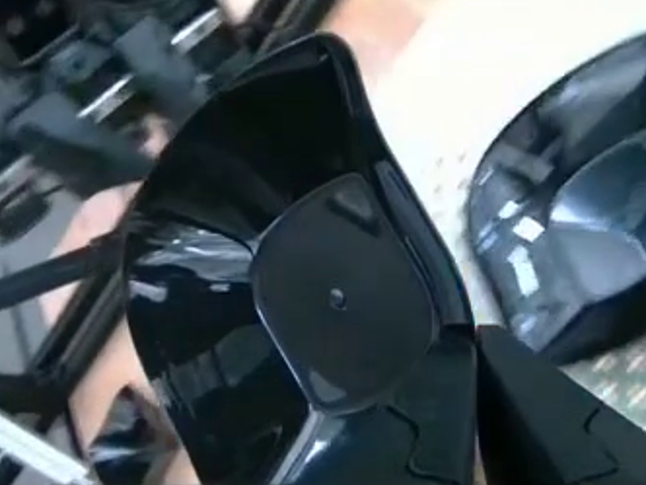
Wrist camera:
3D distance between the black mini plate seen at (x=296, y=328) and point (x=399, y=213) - 3.5 centimeters
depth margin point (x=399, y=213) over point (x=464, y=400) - 4.0 centimeters
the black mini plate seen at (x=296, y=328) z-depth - 13.2 centimeters
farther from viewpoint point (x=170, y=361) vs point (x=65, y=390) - Point (x=65, y=390)
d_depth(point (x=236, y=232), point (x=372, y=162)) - 2.4 centimeters
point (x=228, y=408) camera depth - 14.1 centimeters
